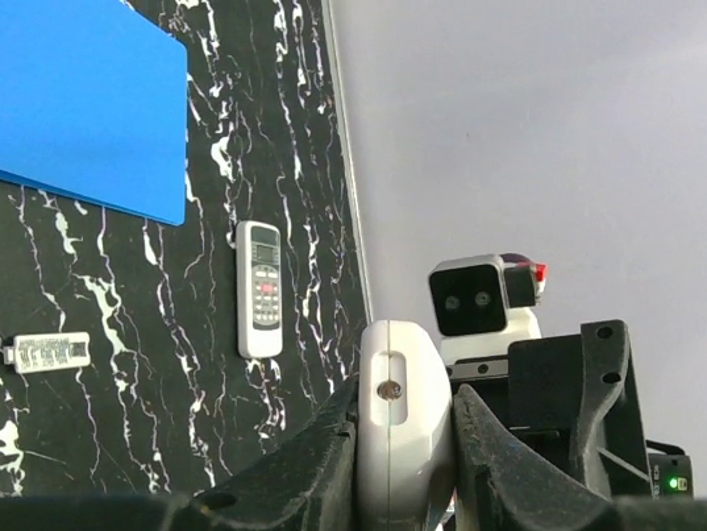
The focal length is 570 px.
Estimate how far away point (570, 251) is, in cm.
73.8
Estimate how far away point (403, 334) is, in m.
0.13
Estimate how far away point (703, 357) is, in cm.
70.1
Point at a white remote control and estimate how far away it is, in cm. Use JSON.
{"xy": [258, 236], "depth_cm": 56.4}
